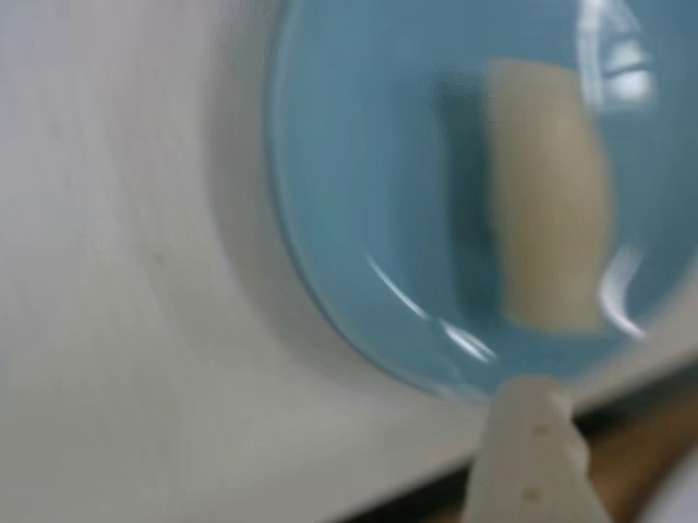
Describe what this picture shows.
A blurry close-up shows a pale, roughly rectangular object on a shiny blue dish, which rests on a whitish surface with part of a light-coloured gripper at the bottom edge.
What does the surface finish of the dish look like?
It looks smooth and glossy, with bright white reflections.
What's the z-distance of the blue dish at (x=371, y=185) from the camera (inches)?
9.1 inches.
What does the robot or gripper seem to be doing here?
It seems to be placing something on a dish or picking something up from it.
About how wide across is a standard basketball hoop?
A standard basketball hoop is about 46 centimetres, or 18 inches, across.
